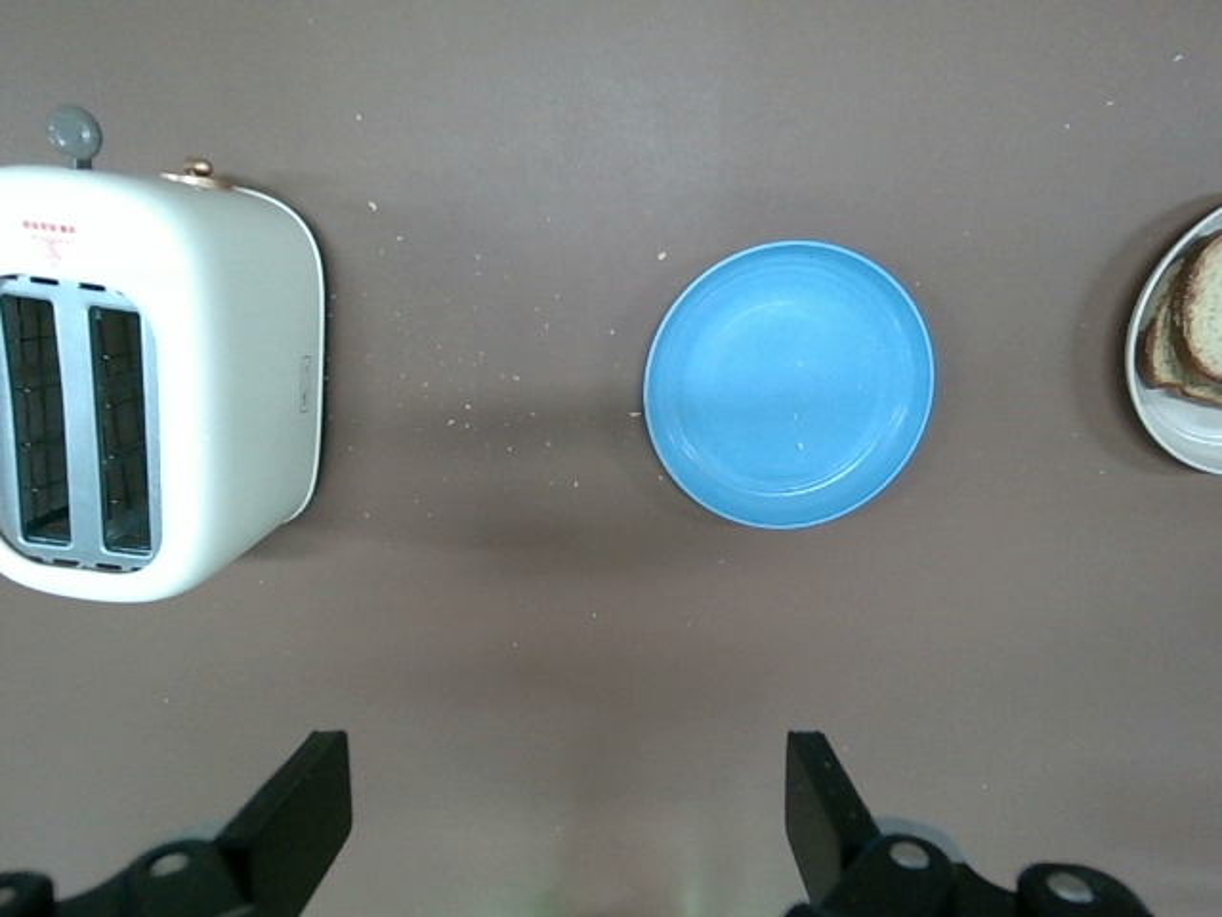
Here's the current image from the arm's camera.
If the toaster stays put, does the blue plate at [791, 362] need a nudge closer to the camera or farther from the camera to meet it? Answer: Closer
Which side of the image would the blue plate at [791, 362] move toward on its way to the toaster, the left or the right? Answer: Left
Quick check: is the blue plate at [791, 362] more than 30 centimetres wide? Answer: Nope
